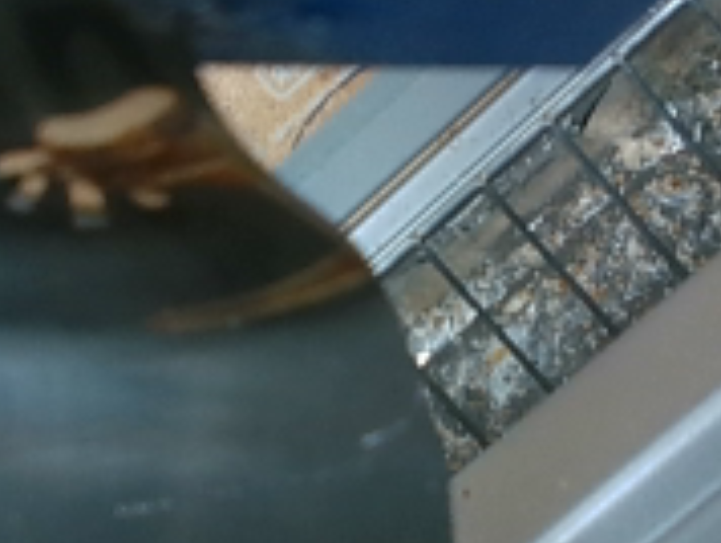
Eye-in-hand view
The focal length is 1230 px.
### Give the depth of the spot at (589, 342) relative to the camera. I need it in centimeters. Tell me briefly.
The depth is 32.5 cm.

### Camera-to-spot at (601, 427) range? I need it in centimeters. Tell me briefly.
The spot at (601, 427) sits about 15.8 cm away.

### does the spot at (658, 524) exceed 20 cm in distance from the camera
No.

